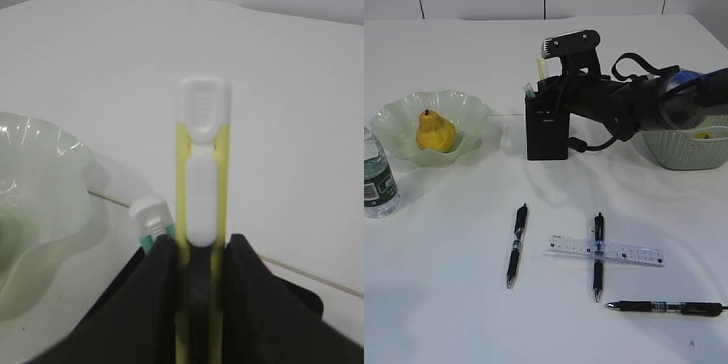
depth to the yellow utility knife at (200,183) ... 0.100 m.
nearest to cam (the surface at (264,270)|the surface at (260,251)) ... The surface at (264,270).
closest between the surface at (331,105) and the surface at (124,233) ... The surface at (124,233).
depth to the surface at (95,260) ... 0.279 m.
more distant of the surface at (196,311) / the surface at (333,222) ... The surface at (333,222).
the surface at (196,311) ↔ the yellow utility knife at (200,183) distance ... 0.038 m.
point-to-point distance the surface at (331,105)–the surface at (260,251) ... 0.247 m.
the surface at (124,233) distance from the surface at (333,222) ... 0.168 m.
